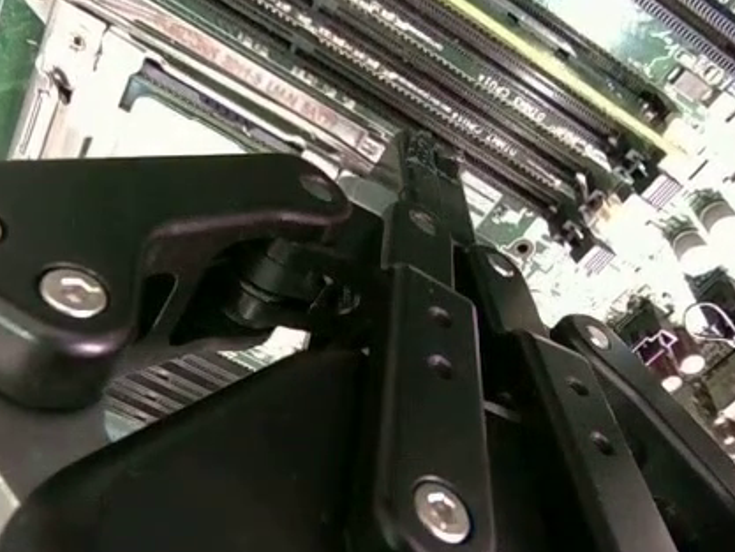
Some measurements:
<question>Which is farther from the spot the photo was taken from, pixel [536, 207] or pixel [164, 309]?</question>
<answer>pixel [536, 207]</answer>
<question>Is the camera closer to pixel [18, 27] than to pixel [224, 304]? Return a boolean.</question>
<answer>False</answer>
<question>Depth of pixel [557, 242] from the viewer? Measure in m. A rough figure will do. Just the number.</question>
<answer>0.18</answer>
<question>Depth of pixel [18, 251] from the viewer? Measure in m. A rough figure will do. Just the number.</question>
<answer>0.07</answer>
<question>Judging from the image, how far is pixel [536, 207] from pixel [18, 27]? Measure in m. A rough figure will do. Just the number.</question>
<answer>0.13</answer>
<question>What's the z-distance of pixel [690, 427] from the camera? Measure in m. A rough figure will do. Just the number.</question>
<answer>0.11</answer>
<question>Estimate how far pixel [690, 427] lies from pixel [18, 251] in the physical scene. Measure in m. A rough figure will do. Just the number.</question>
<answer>0.10</answer>
